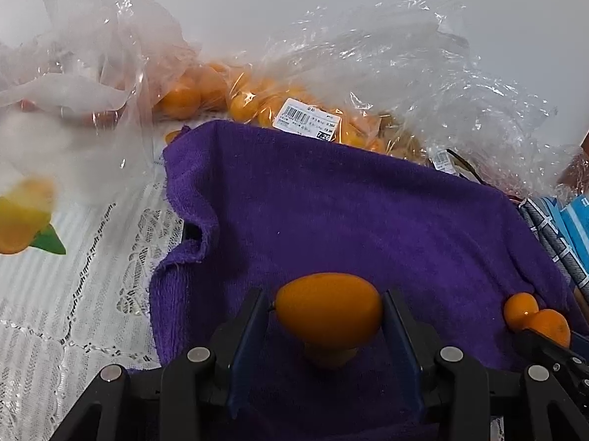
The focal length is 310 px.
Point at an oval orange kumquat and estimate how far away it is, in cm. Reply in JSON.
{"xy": [329, 309], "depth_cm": 10.6}
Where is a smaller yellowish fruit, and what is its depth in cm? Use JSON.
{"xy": [329, 357], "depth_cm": 12.7}
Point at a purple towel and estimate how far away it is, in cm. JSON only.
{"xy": [352, 218], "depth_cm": 23.2}
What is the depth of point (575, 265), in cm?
25.0
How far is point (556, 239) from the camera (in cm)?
27.1
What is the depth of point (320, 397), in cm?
12.7
